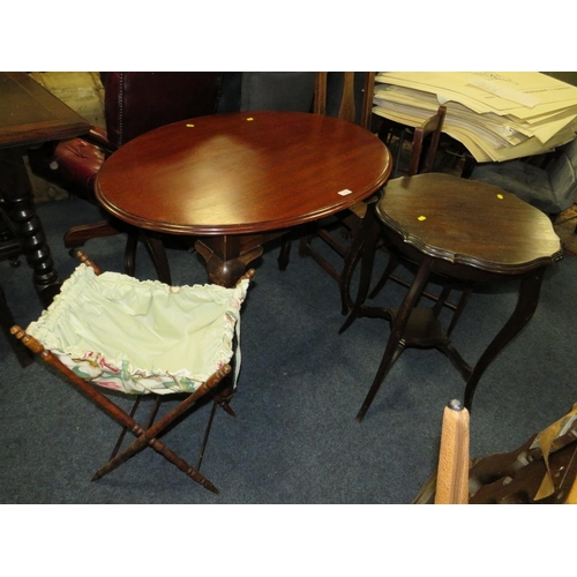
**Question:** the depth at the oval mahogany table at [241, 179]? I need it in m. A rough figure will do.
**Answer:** 1.3

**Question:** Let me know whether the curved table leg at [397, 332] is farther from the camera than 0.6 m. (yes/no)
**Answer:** Yes.

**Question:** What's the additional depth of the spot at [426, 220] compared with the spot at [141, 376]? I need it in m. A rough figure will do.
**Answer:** 0.3

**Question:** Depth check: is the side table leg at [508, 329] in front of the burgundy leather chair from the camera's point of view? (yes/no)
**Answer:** Yes.

